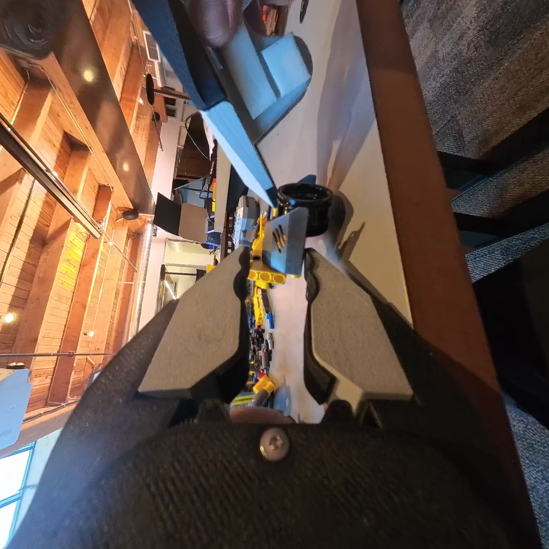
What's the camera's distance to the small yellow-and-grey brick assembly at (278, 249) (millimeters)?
About 126 mm
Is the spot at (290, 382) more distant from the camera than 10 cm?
Yep
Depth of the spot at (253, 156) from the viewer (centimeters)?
About 13.1 cm
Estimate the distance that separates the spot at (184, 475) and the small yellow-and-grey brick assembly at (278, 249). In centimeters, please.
About 9.6 cm
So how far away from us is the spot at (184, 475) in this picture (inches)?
About 1.8 in
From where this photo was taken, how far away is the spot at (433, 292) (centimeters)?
About 8.9 cm
